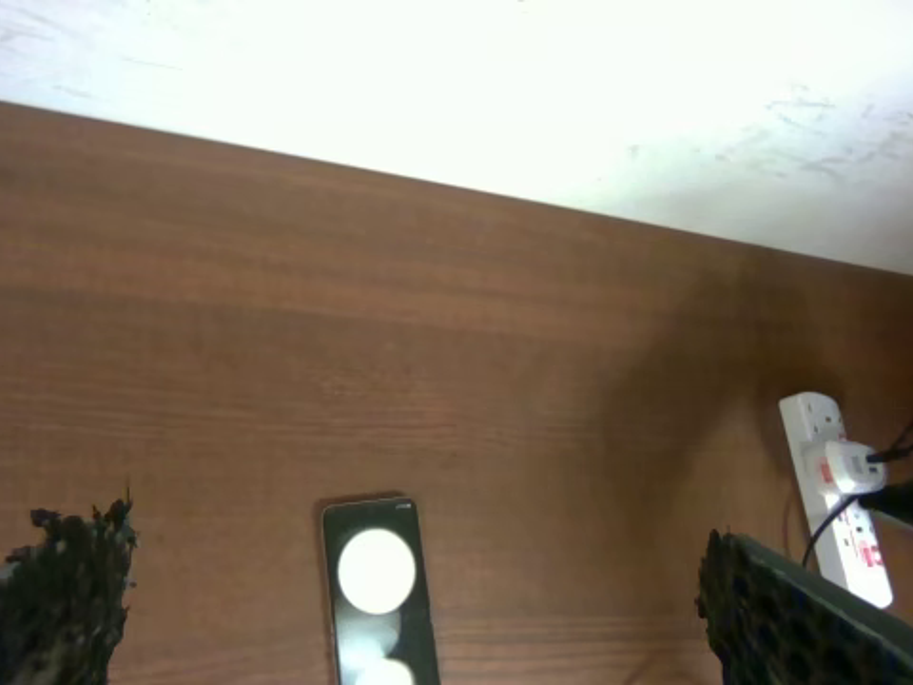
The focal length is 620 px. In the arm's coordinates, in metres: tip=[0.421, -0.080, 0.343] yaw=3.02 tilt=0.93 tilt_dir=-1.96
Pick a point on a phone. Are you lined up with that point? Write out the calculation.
Phone: pixel (385, 655)
Where the gripper would land, going straight down: (233, 607)
Offset right in the image ≈ 0.103 m
Offset up in the image ≈ -0.028 m
Image right, in the arm's axes = (cos(yaw), sin(yaw)) = (cos(3.02), sin(3.02)) = (-0.993, 0.121)
Image up, in the arm's axes = (-sin(yaw), cos(yaw)) = (-0.121, -0.993)
Move = offset right × image right + offset up × image up = 0.103 × (-0.993, 0.121) + (-0.028) × (-0.121, -0.993) = (-0.099, 0.040) m
New position = tip + move = (0.421, -0.080) + (-0.099, 0.040) = (0.322, -0.040) m
Length of the move = √((-0.099)² + 0.040²) = 0.107 m
Lined up (within 0.02 m)? 0.107 ≥ 0.02, so no
